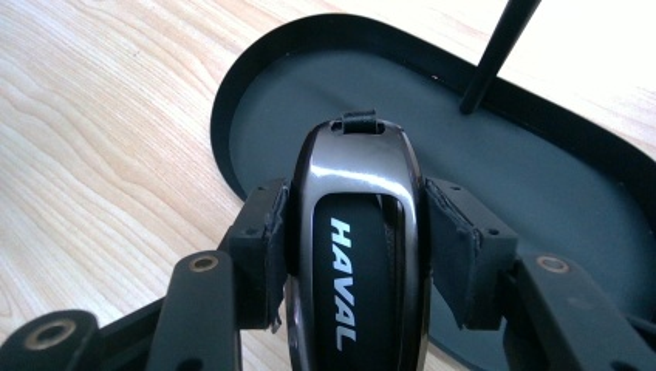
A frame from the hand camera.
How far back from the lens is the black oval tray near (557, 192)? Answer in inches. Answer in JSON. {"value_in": 8.3}
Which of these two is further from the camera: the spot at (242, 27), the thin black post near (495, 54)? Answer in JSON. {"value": "spot at (242, 27)"}
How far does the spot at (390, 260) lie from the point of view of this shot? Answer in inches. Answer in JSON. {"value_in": 3.4}
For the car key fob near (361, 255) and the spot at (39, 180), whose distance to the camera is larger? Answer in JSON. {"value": "spot at (39, 180)"}
